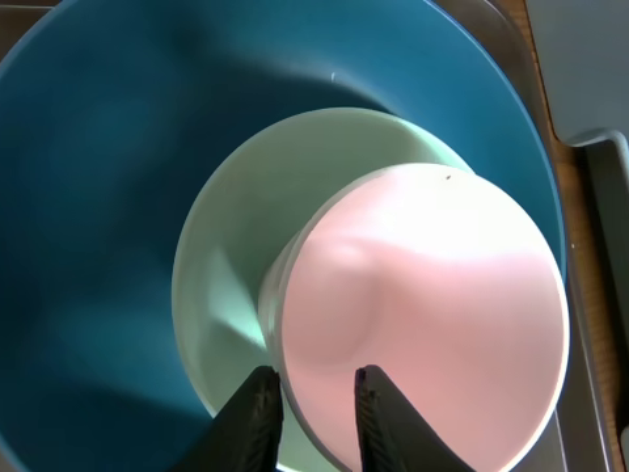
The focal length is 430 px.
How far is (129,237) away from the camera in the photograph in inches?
6.27

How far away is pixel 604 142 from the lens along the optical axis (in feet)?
0.695

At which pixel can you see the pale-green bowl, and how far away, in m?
(219, 262), 0.135 m

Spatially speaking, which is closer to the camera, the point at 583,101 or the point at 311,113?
the point at 311,113

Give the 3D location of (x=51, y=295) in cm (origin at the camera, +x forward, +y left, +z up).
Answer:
(13.7, 8.6, -1.9)

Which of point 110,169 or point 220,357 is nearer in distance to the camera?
point 220,357

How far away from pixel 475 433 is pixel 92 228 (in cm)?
13.7

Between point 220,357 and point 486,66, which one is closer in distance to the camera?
point 220,357

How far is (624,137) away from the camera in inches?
7.97

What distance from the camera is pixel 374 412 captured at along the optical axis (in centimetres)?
7.2

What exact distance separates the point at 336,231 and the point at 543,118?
166mm

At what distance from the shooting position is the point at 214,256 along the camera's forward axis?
0.134 m

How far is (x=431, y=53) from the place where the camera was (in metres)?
0.169

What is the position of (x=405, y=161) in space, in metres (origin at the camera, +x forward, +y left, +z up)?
(0.156, -0.033, 0.027)

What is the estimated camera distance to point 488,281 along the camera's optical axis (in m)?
0.117

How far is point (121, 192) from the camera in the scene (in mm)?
157

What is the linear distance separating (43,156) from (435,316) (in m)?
0.132

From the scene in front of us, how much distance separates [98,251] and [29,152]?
0.132 ft
